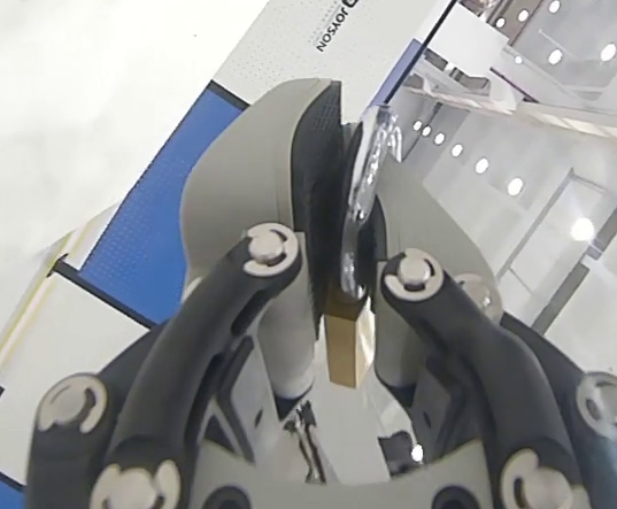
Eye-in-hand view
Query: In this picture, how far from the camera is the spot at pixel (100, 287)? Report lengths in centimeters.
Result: 384.9 cm.
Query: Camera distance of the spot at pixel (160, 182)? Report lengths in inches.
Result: 138.9 in.
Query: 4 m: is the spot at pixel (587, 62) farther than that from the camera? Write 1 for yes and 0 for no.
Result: 1
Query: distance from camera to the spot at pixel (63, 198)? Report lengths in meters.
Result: 0.518 m.
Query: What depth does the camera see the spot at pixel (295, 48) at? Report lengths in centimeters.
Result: 311.0 cm.
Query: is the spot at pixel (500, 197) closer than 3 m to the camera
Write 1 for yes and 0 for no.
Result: 0
